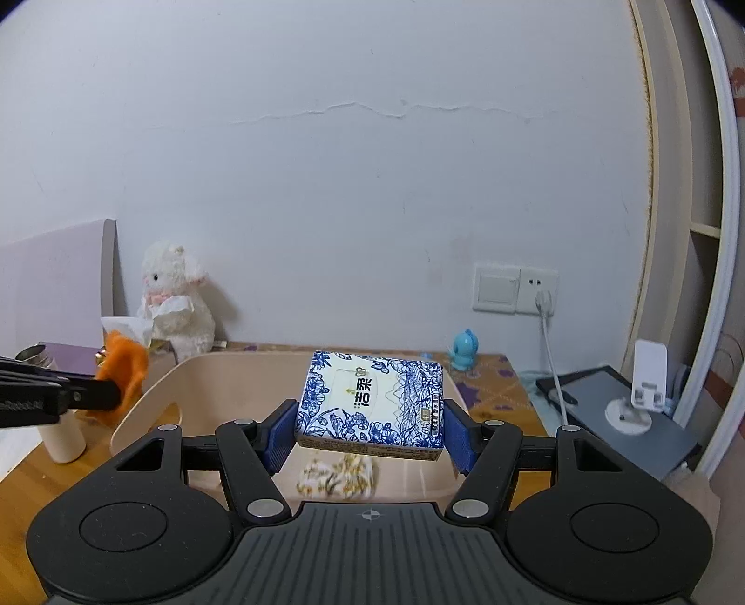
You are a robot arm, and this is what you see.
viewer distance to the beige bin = 30.5 cm
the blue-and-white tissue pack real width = 5.6 cm
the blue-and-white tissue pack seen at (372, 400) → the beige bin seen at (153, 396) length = 28.2 cm
